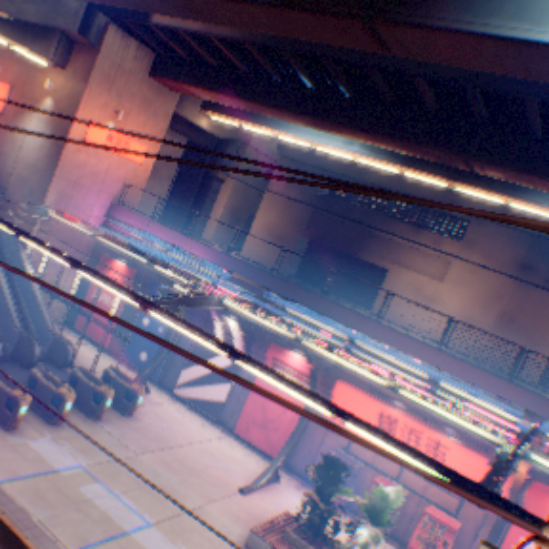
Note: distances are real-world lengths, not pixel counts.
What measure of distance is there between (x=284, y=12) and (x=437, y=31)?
12.2ft

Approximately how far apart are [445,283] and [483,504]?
4270cm

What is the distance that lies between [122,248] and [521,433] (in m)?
10.6

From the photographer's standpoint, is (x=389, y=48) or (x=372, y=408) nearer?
(x=389, y=48)

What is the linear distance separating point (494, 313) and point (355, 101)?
74.5 ft

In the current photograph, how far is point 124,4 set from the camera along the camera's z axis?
18.6 m

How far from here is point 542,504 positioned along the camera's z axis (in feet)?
71.0

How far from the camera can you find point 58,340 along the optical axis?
25608 mm

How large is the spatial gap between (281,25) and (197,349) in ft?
53.0

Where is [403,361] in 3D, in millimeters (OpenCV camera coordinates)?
(3278, 2311, 17241)

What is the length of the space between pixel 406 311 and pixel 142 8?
31.8m

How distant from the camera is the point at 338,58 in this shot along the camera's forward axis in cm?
2203

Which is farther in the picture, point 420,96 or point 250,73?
point 250,73

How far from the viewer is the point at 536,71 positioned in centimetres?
1316

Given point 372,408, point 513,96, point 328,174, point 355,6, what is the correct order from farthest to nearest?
1. point 328,174
2. point 372,408
3. point 513,96
4. point 355,6

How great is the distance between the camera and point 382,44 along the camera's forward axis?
1455 cm

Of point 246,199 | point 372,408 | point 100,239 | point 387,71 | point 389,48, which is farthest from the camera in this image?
point 246,199

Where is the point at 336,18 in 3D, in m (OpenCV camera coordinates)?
(1.26, -5.71, 13.84)

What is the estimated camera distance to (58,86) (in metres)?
28.2

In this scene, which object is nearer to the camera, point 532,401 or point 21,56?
point 532,401

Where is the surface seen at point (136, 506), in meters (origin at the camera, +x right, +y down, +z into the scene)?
(-4.16, 6.81, 17.66)

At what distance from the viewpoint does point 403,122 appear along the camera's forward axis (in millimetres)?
24401

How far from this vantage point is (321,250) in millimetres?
50624
